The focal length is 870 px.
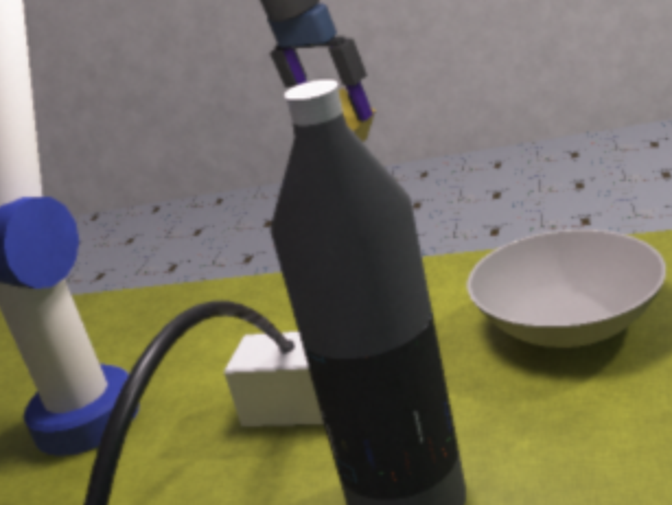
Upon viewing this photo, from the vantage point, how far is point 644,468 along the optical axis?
60.5 centimetres

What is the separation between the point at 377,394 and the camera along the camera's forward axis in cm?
53.8

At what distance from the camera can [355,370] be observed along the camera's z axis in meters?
0.531

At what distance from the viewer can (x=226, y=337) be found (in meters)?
0.901

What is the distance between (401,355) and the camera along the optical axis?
531mm
